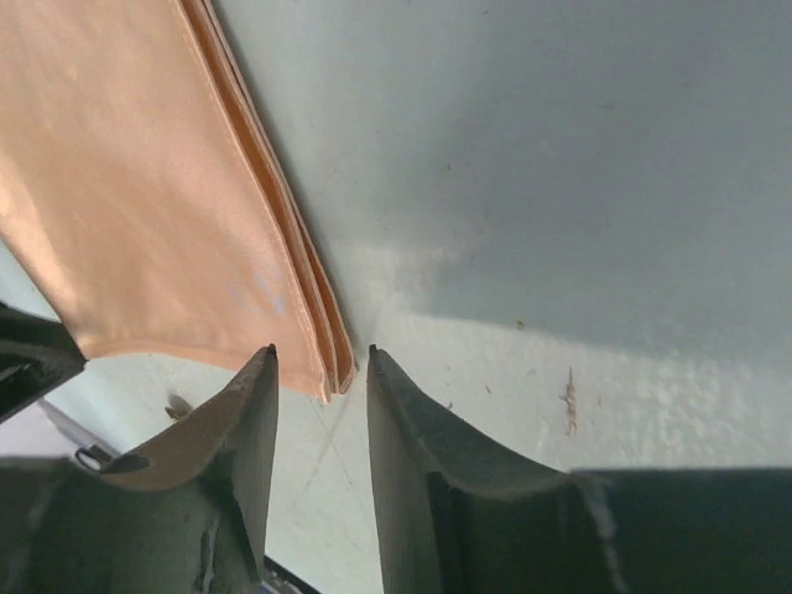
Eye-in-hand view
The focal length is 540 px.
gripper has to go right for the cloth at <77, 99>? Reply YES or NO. NO
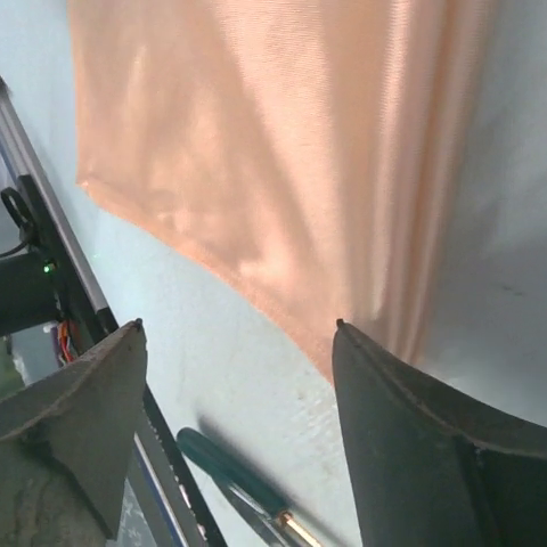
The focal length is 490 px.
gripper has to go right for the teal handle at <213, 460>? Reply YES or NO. NO
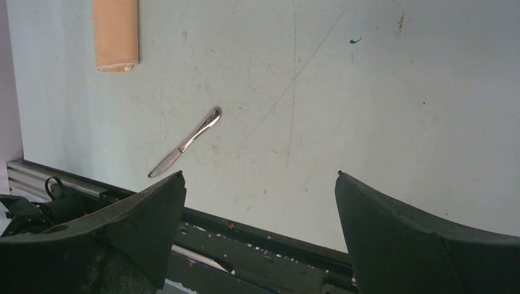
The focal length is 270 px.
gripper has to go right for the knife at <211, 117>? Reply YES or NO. NO
